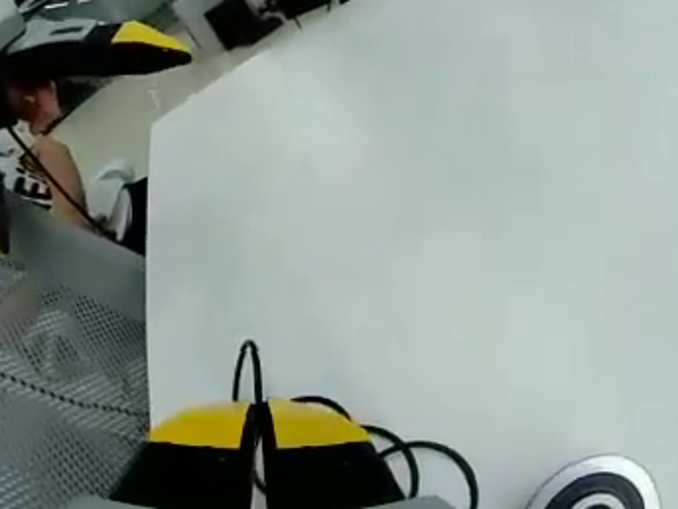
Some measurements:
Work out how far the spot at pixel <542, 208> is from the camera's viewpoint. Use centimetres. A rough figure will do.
It's roughly 17 centimetres from the lens.
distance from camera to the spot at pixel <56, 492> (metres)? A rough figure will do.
Approximately 0.13 metres.
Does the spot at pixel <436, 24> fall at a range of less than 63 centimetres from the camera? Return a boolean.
true
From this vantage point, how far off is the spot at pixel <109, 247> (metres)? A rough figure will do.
0.27 metres or so.
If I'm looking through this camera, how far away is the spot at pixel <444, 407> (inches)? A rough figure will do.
5 inches.
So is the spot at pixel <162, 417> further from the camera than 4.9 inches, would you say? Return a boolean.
true
